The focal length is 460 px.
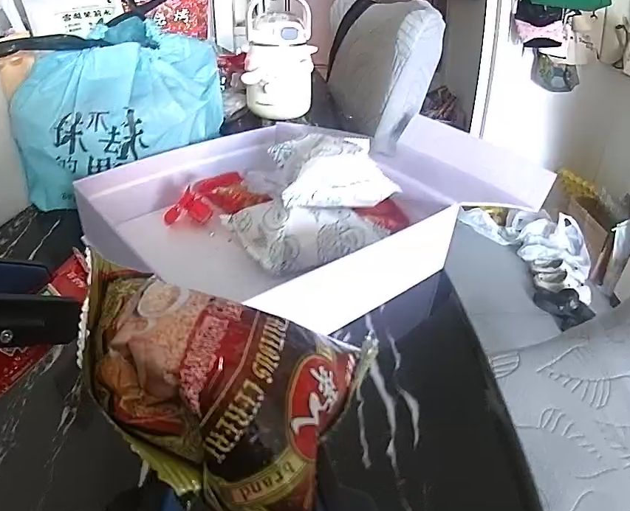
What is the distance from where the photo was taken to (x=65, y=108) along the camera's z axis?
1.123 ft

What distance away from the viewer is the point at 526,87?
1848mm

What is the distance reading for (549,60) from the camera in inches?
67.29

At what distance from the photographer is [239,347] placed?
0.306 ft

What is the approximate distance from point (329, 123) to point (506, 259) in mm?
1363

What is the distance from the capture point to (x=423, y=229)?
12.64 inches

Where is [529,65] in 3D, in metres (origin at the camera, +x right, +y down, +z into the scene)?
(0.992, -0.887, 1.782)

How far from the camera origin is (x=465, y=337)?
308 millimetres

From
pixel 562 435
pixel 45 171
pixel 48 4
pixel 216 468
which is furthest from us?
pixel 48 4

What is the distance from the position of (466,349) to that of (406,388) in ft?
0.201

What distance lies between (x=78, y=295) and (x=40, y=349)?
0.088 ft

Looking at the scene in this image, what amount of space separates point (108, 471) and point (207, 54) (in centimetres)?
41.9

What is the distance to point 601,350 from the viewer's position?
0.653m

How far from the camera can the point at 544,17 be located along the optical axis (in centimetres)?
150.7

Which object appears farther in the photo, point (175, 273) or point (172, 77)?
point (172, 77)

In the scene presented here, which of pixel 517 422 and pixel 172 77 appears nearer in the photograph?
pixel 172 77

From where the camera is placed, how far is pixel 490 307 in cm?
151.2

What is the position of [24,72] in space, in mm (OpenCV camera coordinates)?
(-297, -214, 389)

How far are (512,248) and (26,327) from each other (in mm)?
1978

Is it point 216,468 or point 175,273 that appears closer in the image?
point 216,468

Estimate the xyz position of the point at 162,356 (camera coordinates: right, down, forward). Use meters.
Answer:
(-0.032, 0.021, 0.090)

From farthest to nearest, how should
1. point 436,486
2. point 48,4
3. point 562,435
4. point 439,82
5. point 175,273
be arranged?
point 439,82 → point 48,4 → point 562,435 → point 175,273 → point 436,486

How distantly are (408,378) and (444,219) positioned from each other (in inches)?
5.04
